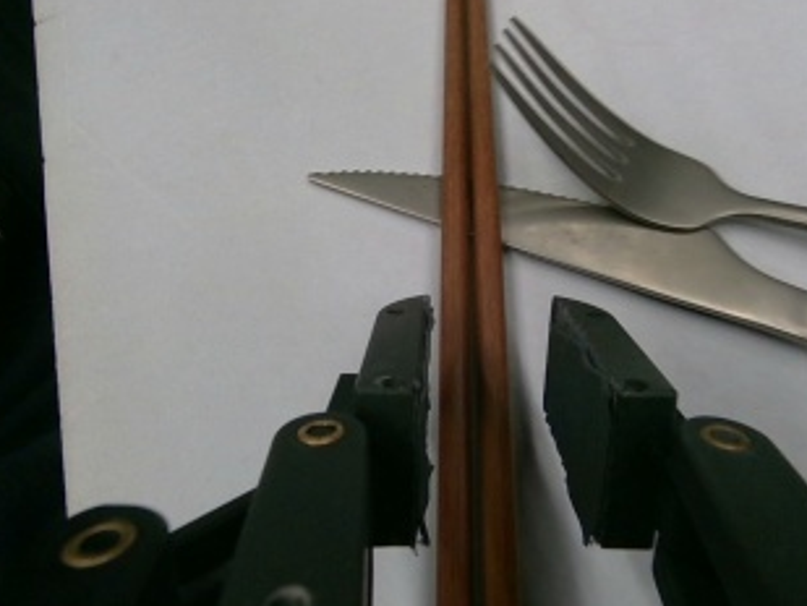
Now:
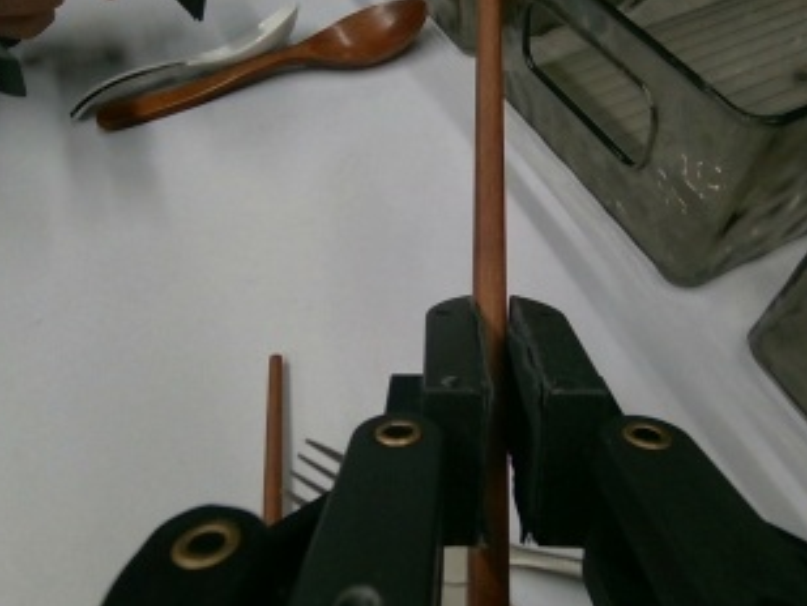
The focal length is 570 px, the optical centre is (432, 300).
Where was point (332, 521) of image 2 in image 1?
on the gripper
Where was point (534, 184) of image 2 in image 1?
out of view
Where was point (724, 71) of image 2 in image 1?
out of view
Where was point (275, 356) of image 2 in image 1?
out of view
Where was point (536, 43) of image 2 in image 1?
out of view
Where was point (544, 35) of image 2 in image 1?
out of view
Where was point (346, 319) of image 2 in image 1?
out of view
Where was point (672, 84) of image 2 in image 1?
out of view
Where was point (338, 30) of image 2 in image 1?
out of view
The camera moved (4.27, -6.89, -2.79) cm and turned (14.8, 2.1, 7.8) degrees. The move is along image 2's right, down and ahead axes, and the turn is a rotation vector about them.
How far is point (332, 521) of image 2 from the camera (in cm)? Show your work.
Match in image 1: it moves with the camera, so can't triangulate
Estimated depth ≈ 5.5 cm
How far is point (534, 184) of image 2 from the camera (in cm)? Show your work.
Match in image 1: out of view, so can't triangulate
Estimated depth ≈ 24.6 cm
